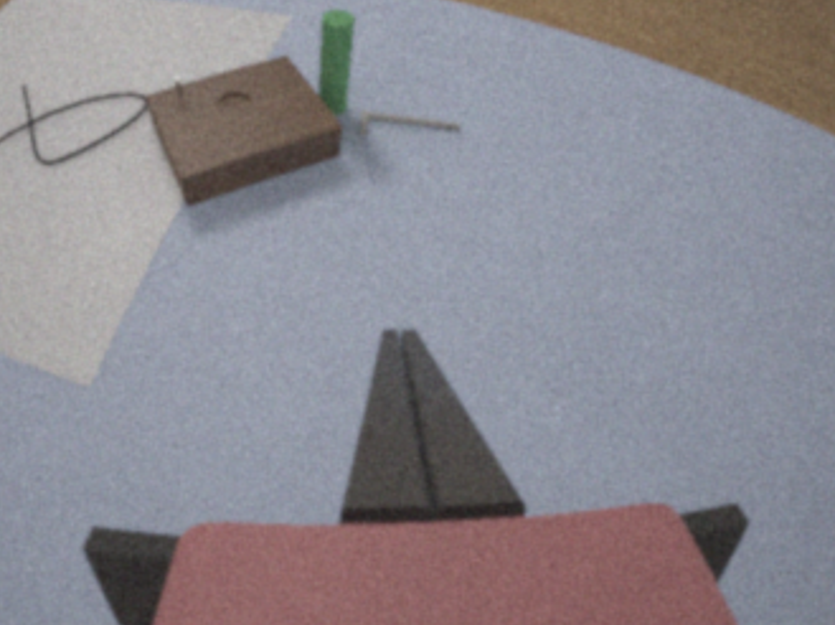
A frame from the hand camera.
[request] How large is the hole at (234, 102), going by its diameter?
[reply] about 1in
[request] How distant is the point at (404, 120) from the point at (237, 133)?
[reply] about 5in
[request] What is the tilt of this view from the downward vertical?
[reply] about 32°
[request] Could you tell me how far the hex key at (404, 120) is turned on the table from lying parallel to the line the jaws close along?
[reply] about 5°
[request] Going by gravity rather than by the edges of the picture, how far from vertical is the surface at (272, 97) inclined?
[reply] about 90°
